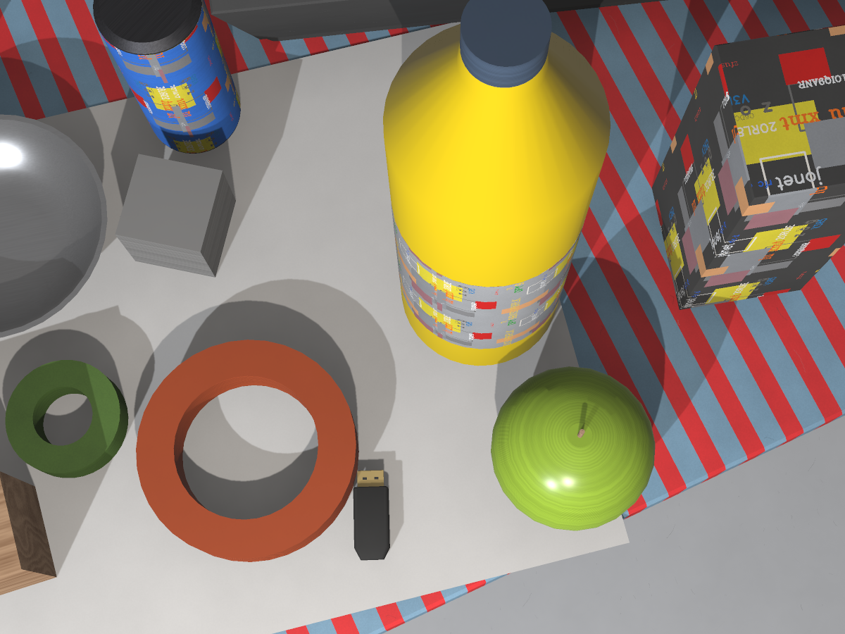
The can at (173, 69) appears at a camera distance of 643 mm.
Taking depth into account, the plug at (371, 516) and the can at (173, 69) are 251 mm apart.
From the lens, the bottle at (491, 177) is about 471 mm away.
In camera coordinates, the plug at (371, 516) has a depth of 684 mm.
The surface at (322, 278) has a depth from the camera of 729 mm.
As far as I can tell, the surface at (489, 573) is 685 mm from the camera.
The estimated depth of the surface at (547, 310) from the camera is 654 mm.
Along the optical axis, the surface at (651, 510) is offset behind the surface at (577, 63) by 1011 mm.
